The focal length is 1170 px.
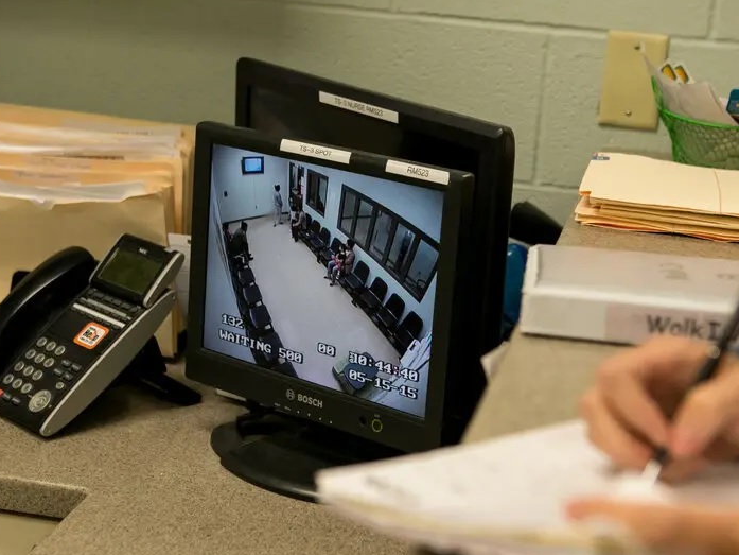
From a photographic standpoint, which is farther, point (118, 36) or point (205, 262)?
point (118, 36)

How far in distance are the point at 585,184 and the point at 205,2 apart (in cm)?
88

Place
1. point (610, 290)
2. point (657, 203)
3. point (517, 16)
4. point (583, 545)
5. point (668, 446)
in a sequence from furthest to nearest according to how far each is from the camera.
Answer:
point (517, 16) > point (657, 203) > point (610, 290) > point (668, 446) > point (583, 545)

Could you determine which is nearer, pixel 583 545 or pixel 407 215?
pixel 583 545

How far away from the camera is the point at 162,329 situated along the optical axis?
1738 mm

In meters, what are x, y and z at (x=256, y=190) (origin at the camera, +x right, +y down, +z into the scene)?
(-0.14, -0.11, 1.42)

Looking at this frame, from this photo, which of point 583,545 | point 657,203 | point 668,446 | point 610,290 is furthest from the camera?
point 657,203

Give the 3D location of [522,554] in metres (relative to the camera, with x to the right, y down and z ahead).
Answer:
(0.08, 0.14, 0.58)

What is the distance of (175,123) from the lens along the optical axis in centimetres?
201

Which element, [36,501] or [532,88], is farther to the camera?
[532,88]

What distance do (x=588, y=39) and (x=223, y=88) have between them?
62 centimetres

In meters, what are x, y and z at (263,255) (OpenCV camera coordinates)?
(-0.13, -0.03, 1.42)

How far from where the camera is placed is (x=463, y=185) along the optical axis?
1.23m

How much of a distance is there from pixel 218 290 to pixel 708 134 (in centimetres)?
65

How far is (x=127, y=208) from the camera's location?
167 cm

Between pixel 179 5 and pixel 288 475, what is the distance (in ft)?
3.05

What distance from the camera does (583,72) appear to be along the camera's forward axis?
184 centimetres

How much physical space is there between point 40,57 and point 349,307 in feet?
3.23

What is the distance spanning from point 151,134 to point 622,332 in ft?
3.54

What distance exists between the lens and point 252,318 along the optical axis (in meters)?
1.45

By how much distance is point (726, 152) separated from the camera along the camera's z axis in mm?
1492

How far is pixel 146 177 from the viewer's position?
5.57ft

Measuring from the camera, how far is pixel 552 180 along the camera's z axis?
190 centimetres
